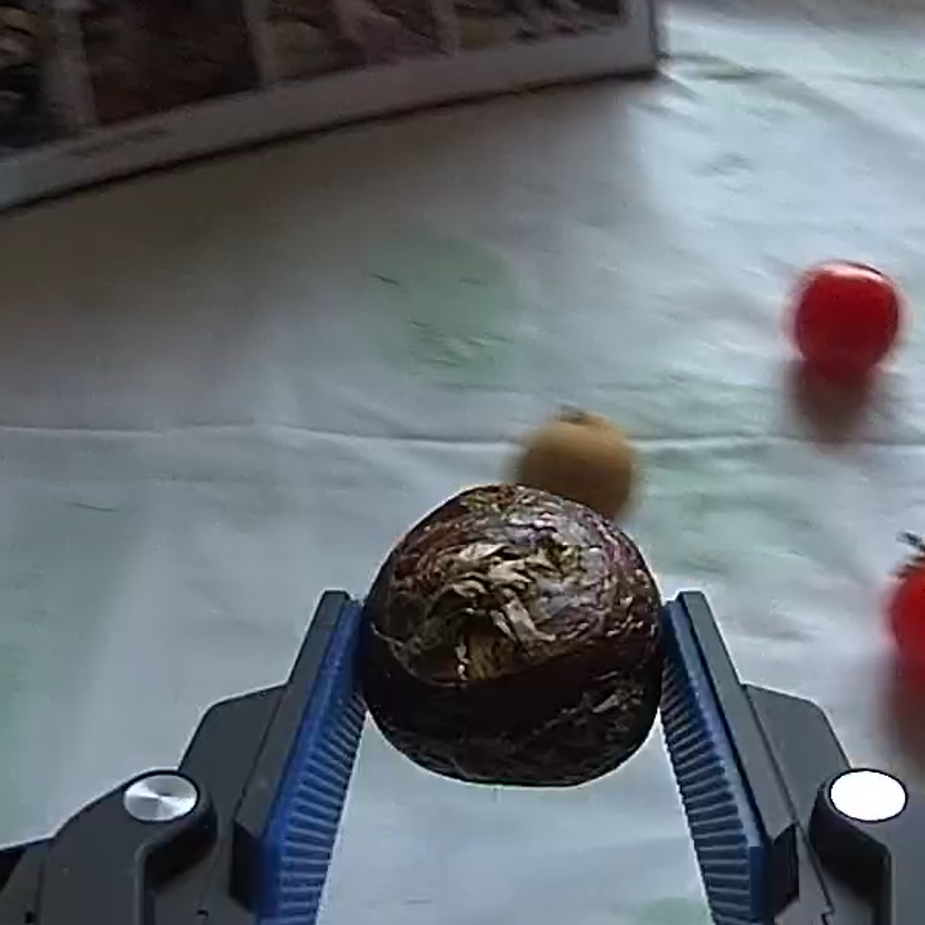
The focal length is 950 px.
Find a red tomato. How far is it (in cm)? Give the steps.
Location: (844, 323)
Endpoints: (845, 262), (845, 380)
Span in pixels = 380 - 262 = 118 px
Physical span ≈ 2.9 cm
Distance from the camera = focal length × physical span / span in pixels = 950 × 2.9 / 118 = 23.3 cm
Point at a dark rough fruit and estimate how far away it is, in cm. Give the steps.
Location: (511, 622)
Endpoints: (362, 635), (657, 635)
Span in pixels = 657 - 362 = 295 px
Physical span ≈ 3.5 cm
Distance from the camera = focal length × physical span / span in pixels = 950 × 3.5 / 295 = 11.3 cm
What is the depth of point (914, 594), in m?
0.16
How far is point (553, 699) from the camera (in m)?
0.10
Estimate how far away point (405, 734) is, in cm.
10.7
